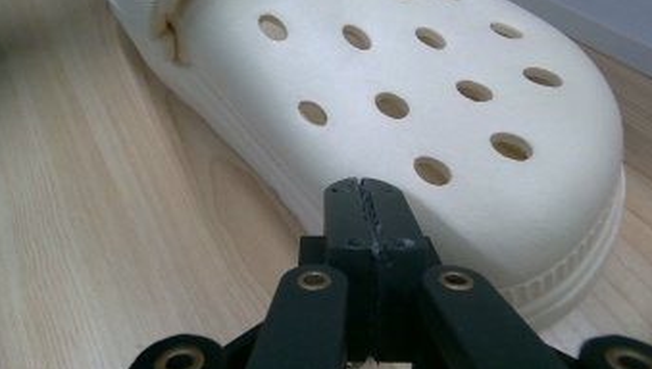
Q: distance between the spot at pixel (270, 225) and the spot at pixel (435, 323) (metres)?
0.117 metres
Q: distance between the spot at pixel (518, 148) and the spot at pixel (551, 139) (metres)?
0.008 metres
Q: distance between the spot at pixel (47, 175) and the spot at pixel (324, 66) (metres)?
0.169 metres
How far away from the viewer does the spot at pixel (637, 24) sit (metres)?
0.174 metres
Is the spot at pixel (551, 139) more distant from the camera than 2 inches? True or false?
true
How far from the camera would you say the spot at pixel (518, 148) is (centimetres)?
10.8 centimetres
